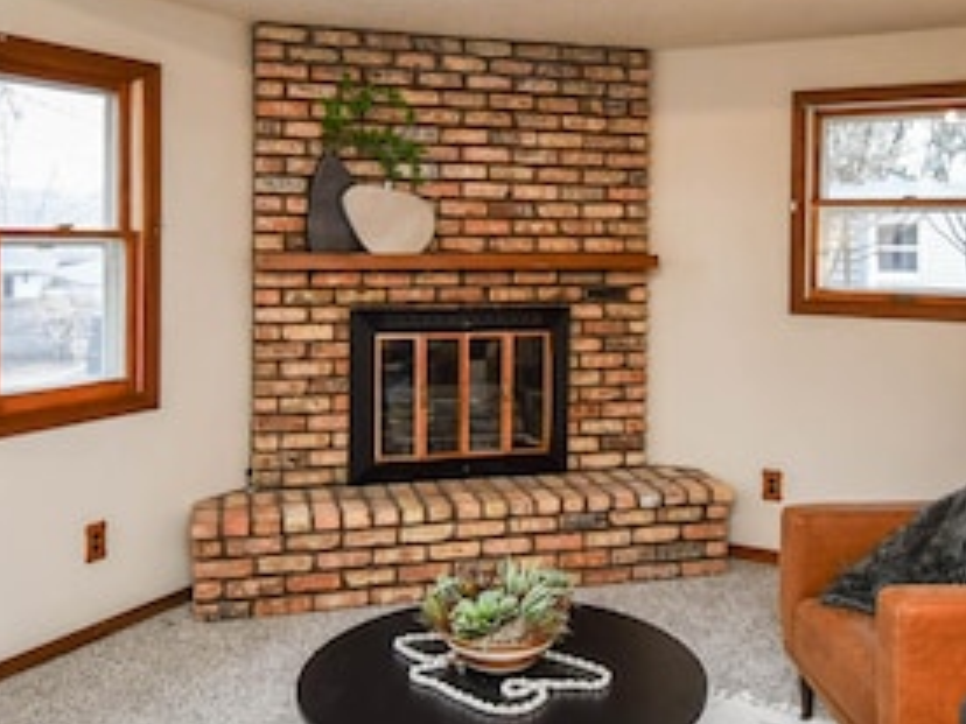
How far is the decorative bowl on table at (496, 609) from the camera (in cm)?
232.2
